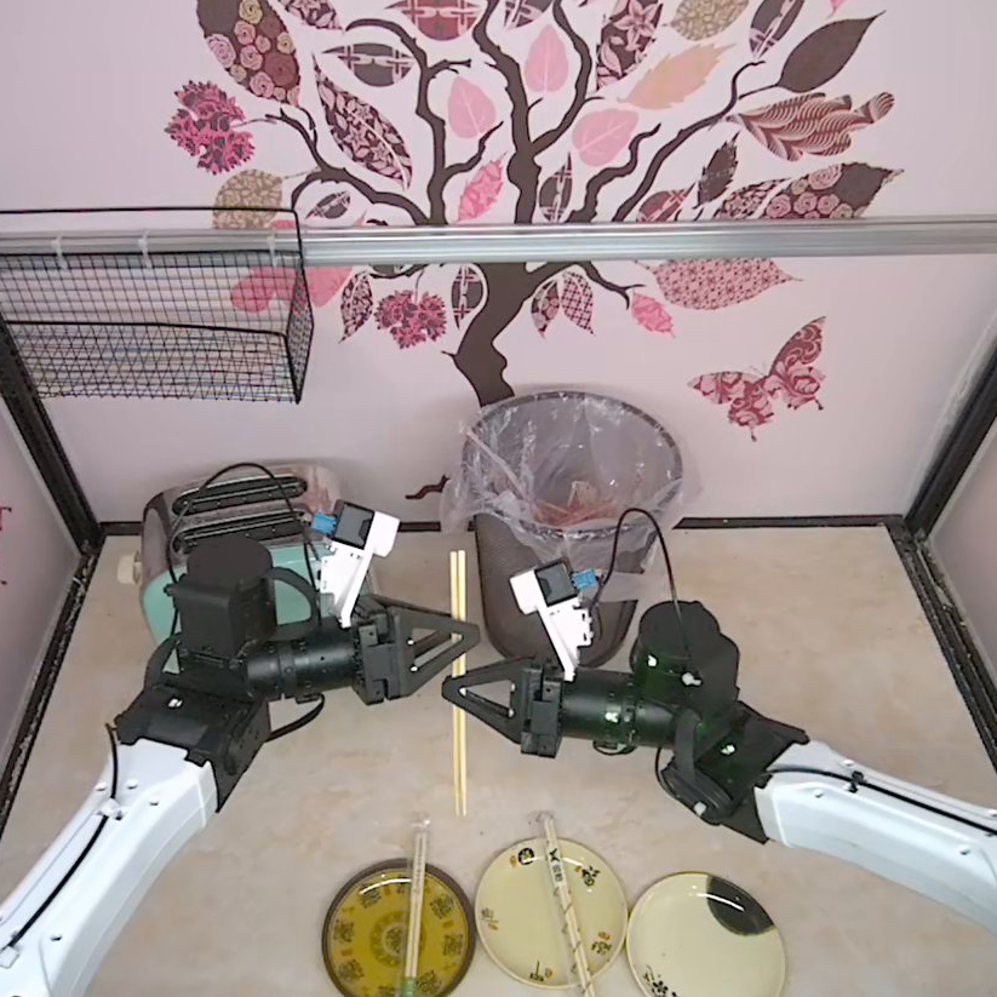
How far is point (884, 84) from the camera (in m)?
0.855
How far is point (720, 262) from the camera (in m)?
1.002
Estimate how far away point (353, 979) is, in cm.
84.3
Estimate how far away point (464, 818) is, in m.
0.955
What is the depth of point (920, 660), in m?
1.100
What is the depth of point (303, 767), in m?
0.999
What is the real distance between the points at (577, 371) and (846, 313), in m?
0.326
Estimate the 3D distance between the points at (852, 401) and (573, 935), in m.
0.782
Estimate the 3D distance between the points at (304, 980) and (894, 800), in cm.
57.8
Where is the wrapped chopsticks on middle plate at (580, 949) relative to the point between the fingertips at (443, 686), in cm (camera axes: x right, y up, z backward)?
12.8, -26.4, -12.1
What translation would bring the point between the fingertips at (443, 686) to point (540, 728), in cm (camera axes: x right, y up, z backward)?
7.5, -2.7, 6.1
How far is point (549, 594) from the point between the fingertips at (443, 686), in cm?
12.1
